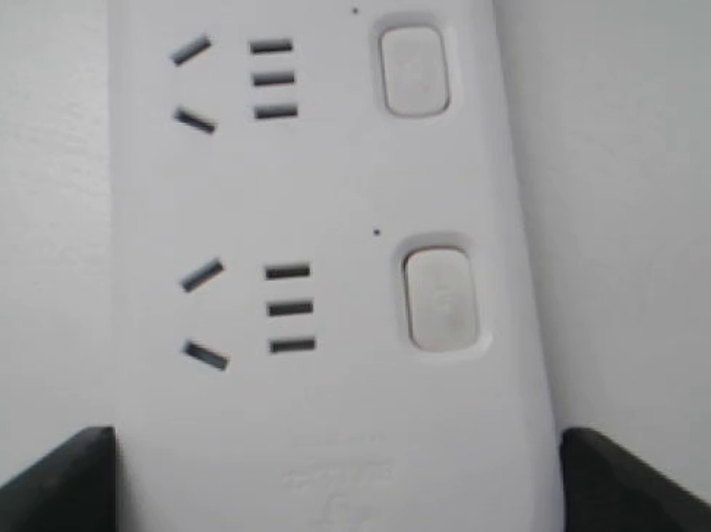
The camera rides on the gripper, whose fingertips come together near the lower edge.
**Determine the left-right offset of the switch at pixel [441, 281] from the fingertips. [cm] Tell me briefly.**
Looks like 1.5 cm to the right.

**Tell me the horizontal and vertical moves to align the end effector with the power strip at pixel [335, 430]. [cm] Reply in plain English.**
0.2 cm to the left and 1.7 cm up to line up with the power strip.

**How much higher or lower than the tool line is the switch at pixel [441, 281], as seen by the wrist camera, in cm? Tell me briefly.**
Nudge it 3.7 cm up.

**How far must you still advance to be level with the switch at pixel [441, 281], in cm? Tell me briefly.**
Estimated 0.9 cm.

